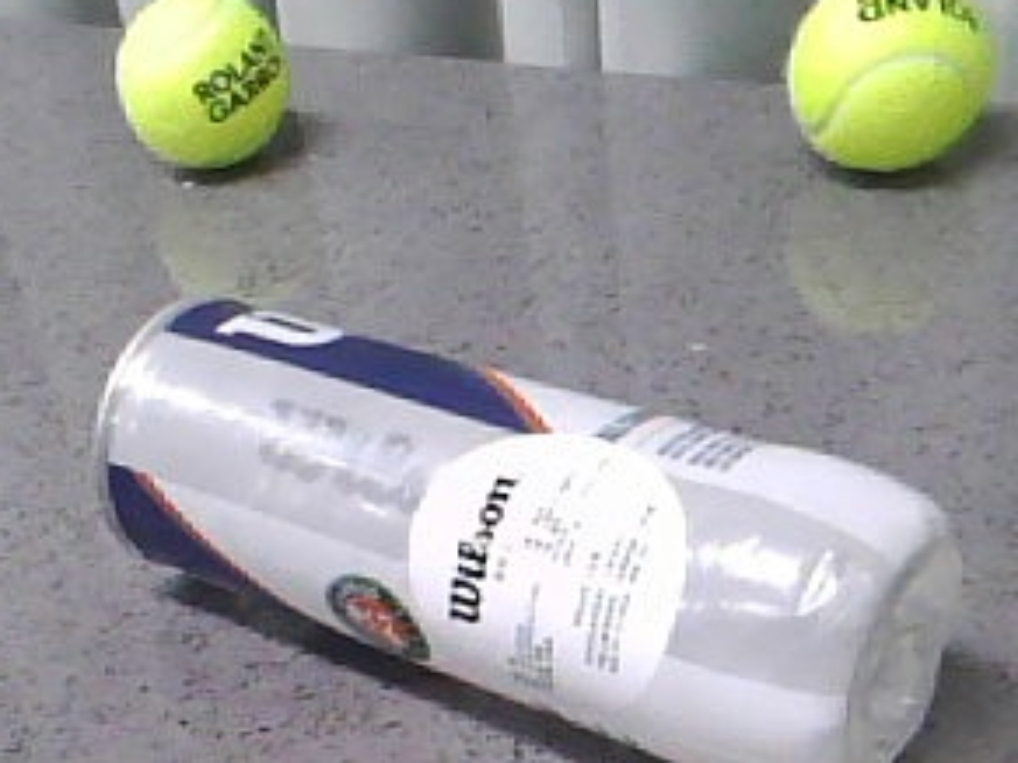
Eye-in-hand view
1. Tell me the width of the can in the real world.
1: 70mm 2: 34mm 3: 145mm
1
2. Okay, and how long is the can?
1: 71mm 2: 123mm 3: 212mm
3
3. Between the ball at <886, 68> and the can, which is nearer the lens?
1: the can 2: the ball
1
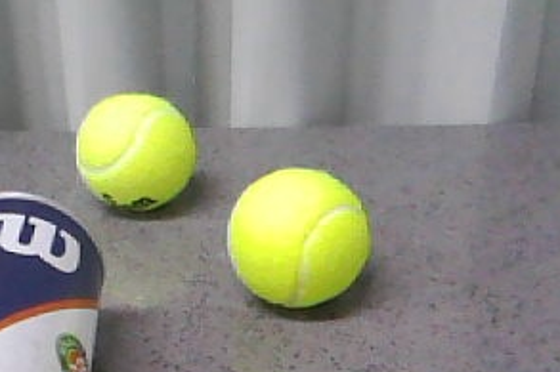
4. Tell me the width of the ball at <301, 226> in the real world.
1: 113mm 2: 66mm
2
